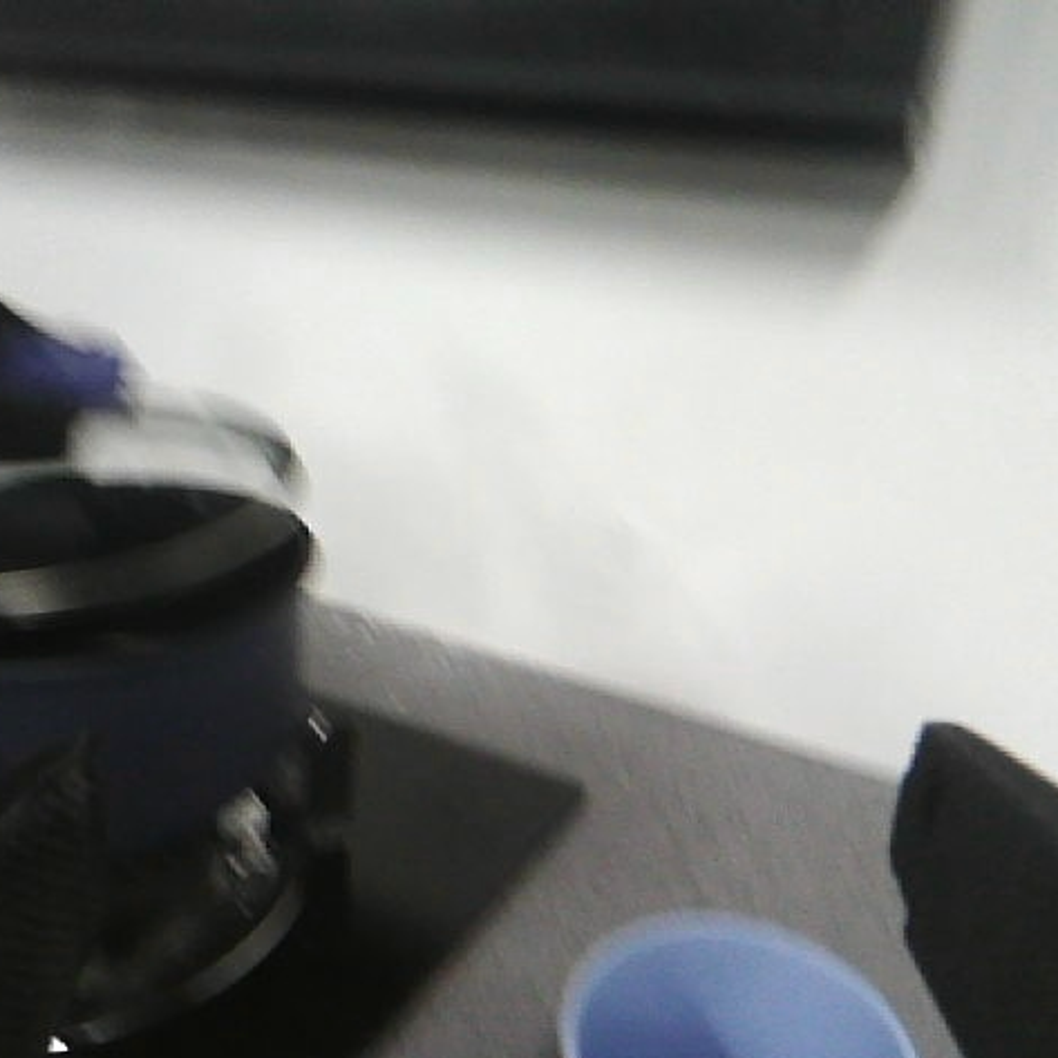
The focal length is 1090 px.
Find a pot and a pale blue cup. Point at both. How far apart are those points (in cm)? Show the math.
Pot: at (81, 649), depth ~ 33.2 cm
Pale blue cup: at (739, 1007), depth ~ 29.9 cm
Difference in the image plane ~ 21.3 cm
Depth difference = 33.2 - 29.9 = 3.3 cm
Straight-line distance = sqrt(difference in the image plane**2 + depth difference**2) = sqrt(21.3**2 + 3.3**2) = 21.6 cm
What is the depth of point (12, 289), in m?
0.741
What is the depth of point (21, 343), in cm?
39.6
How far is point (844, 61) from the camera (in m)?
0.425
